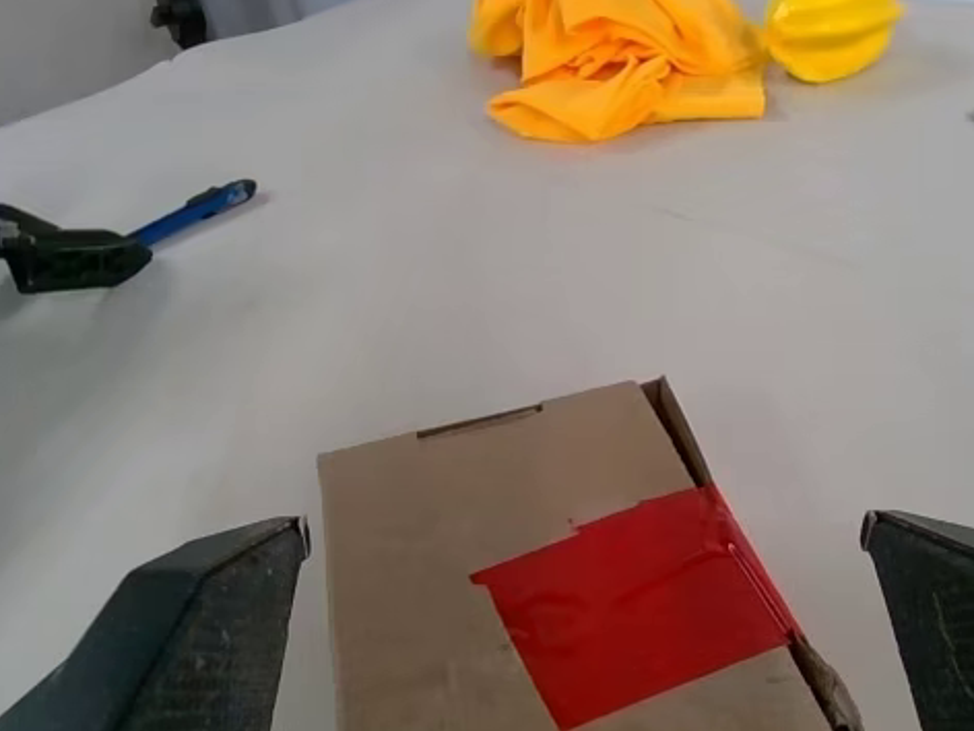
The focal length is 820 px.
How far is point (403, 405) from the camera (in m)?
0.317
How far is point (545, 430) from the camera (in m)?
0.211
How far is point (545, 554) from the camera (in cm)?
17.9
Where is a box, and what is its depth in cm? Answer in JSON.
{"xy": [607, 672], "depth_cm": 15.2}
